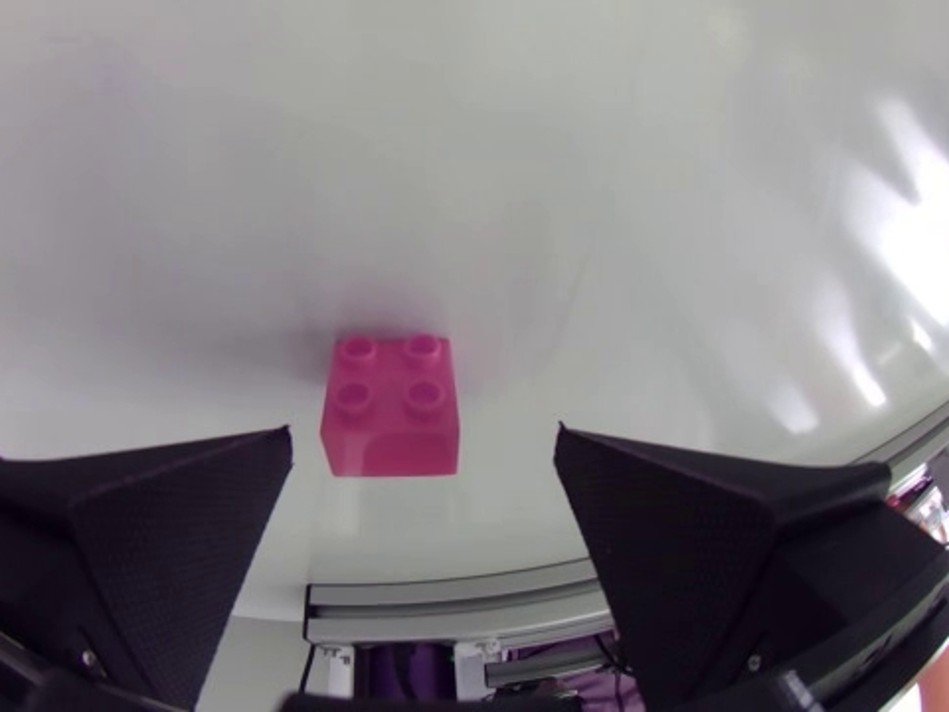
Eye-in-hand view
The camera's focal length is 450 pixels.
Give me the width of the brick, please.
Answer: 1.2 in
